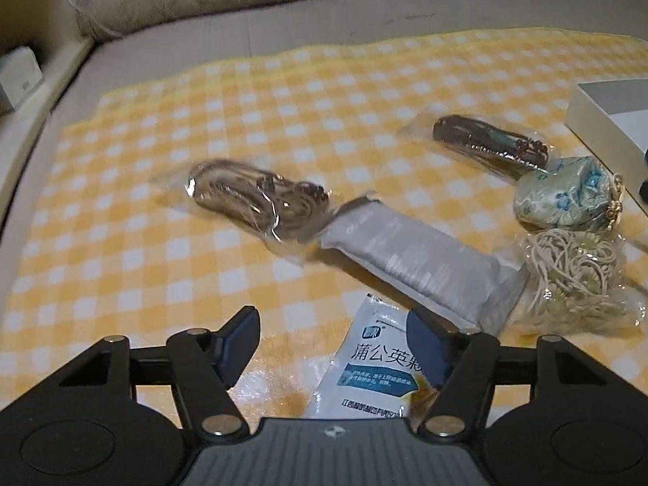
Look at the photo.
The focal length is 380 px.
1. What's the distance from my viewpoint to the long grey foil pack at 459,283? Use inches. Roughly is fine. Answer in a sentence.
From the lens, the long grey foil pack at 459,283 is about 9 in away.
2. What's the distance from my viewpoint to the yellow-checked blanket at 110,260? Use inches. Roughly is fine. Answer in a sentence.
From the lens, the yellow-checked blanket at 110,260 is about 10 in away.
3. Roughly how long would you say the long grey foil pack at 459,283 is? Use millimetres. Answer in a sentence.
The longest side of the long grey foil pack at 459,283 is approximately 137 mm.
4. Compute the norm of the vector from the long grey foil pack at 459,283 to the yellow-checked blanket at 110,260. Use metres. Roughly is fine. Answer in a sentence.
The actual distance between the long grey foil pack at 459,283 and the yellow-checked blanket at 110,260 is close to 0.26 m.
